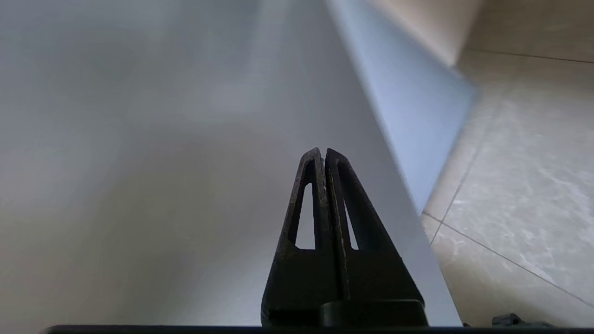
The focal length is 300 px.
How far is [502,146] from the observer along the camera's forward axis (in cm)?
96.6

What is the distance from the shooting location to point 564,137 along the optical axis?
2.807 feet

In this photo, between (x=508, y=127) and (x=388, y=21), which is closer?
(x=388, y=21)

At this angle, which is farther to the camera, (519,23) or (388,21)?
(519,23)

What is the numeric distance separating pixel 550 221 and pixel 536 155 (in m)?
0.197

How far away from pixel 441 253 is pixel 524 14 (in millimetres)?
827

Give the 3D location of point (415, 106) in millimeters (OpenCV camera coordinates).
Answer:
(316, -157, 812)

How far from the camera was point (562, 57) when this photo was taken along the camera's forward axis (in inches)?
34.38

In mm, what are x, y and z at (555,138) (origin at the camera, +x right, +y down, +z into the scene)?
(751, -74, 871)

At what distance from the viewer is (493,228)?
0.968m

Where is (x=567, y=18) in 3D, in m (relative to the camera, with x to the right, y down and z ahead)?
(0.783, -0.423, 0.872)

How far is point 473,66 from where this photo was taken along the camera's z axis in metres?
1.046

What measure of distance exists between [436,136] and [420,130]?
0.110 m

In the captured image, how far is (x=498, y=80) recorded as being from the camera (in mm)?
988

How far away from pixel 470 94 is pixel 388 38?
49.5 centimetres

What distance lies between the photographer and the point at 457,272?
103.9 cm

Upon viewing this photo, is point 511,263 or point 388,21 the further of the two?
point 511,263

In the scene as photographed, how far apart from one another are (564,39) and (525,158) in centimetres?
35.8

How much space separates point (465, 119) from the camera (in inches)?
41.29

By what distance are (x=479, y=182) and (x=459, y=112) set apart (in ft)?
0.802

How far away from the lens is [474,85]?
1032mm
